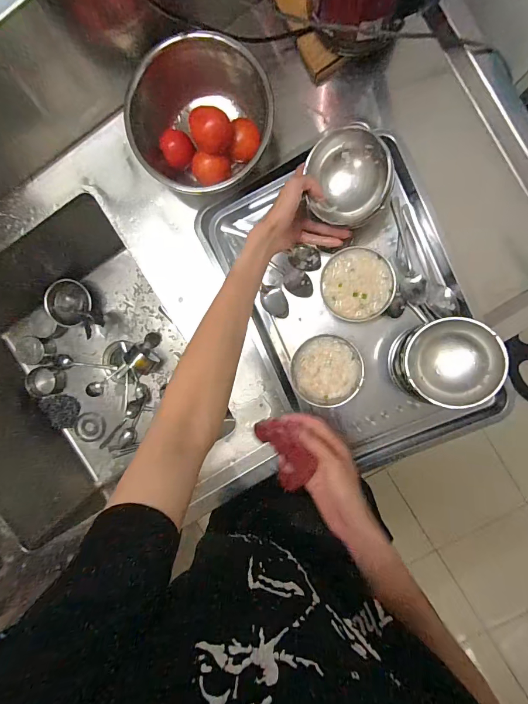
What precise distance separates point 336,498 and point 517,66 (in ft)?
2.779

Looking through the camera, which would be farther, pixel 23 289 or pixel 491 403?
pixel 23 289

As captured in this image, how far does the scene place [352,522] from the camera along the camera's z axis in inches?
16.05

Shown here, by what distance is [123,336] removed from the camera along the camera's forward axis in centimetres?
94.3

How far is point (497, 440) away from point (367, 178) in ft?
5.021

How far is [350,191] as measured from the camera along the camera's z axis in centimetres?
48.0

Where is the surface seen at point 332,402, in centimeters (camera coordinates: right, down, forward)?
(10.7, 8.0, 55.2)

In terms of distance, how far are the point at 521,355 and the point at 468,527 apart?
0.929m

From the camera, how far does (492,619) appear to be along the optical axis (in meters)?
1.739

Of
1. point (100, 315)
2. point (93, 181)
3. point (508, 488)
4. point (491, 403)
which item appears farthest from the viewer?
point (508, 488)

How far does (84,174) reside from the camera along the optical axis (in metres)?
0.630

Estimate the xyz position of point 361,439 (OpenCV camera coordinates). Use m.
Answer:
(0.161, 0.144, 0.580)

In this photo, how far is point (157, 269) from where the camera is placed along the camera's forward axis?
2.080ft

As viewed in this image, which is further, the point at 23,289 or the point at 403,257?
the point at 23,289

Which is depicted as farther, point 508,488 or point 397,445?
point 508,488

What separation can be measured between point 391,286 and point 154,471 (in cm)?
41.0

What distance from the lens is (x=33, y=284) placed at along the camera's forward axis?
3.227 feet

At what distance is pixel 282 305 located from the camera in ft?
1.921

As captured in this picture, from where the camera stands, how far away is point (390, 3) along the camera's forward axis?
1.559 ft

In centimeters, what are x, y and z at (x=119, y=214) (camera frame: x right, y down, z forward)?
(-25.5, -24.3, 62.1)

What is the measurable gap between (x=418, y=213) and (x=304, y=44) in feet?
1.048

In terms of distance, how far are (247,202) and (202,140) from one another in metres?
0.114

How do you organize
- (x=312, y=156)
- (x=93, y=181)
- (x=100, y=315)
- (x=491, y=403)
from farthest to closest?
(x=100, y=315), (x=93, y=181), (x=491, y=403), (x=312, y=156)
